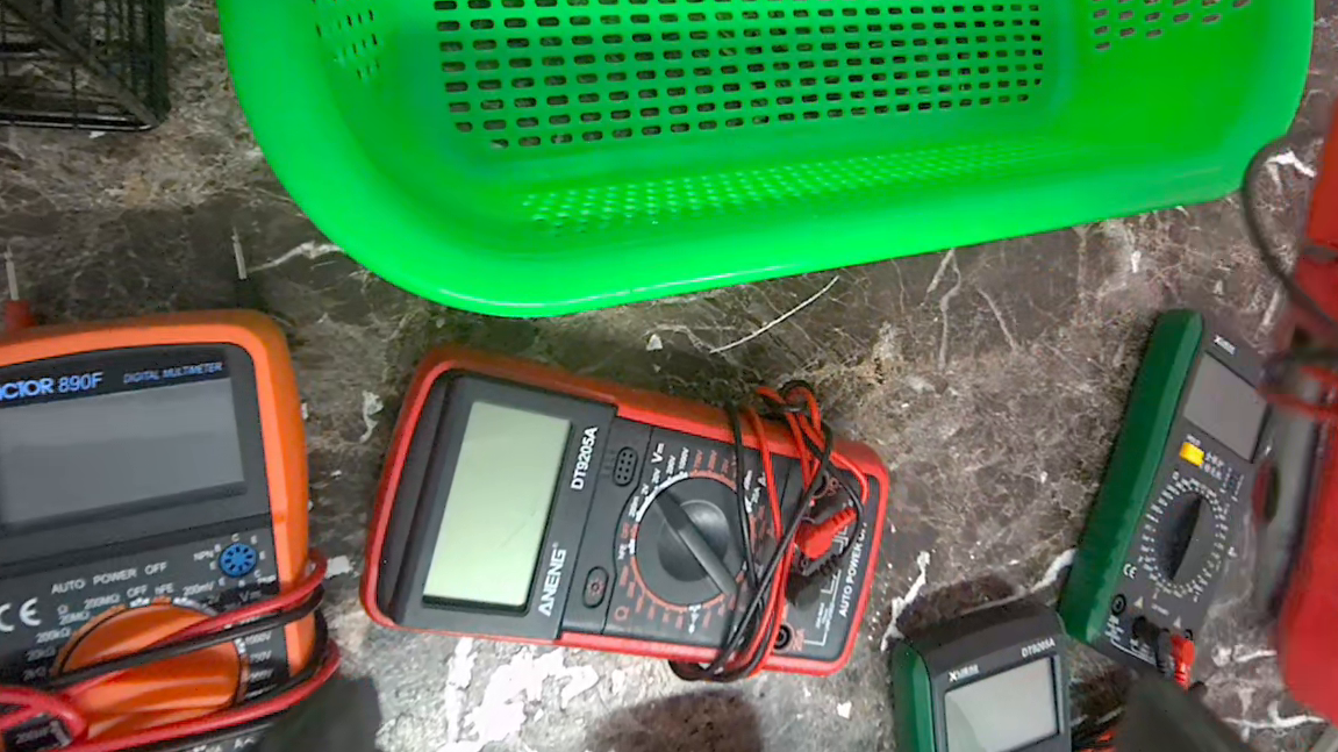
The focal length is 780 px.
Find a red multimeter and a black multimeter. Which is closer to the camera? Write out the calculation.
Red multimeter: at (560, 522), depth ≈ 26.6 cm
Black multimeter: at (979, 677), depth ≈ 35.0 cm
Depths: 26.6 < 35.0
Answer: red multimeter
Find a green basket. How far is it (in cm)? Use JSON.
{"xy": [569, 110], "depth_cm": 28.5}
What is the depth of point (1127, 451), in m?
0.40
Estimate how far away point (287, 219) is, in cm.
25.8
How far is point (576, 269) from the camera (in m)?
0.20
